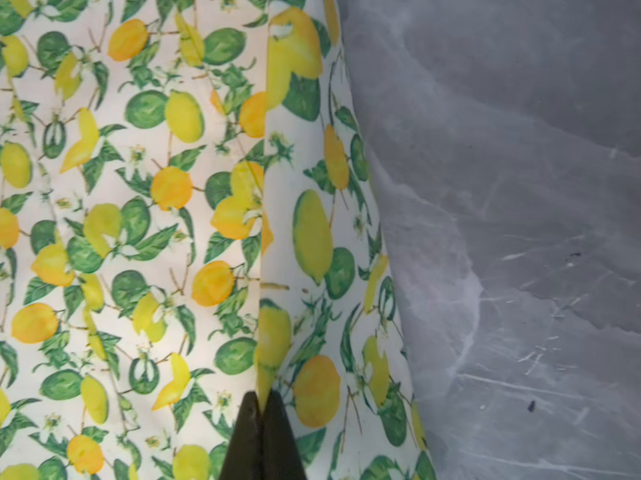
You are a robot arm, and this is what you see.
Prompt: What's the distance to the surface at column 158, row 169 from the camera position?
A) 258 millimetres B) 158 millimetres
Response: B

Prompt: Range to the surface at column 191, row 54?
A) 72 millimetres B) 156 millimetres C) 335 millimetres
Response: B

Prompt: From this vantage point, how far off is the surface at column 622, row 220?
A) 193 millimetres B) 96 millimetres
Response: A

